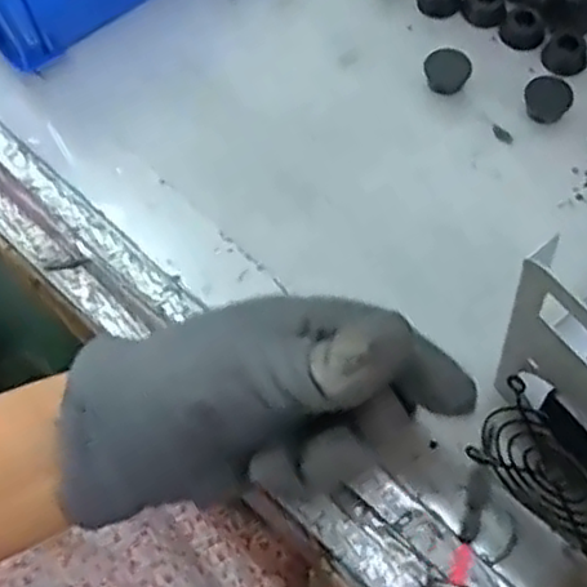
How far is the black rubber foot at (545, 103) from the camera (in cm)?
44.0
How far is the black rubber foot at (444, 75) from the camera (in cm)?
45.1
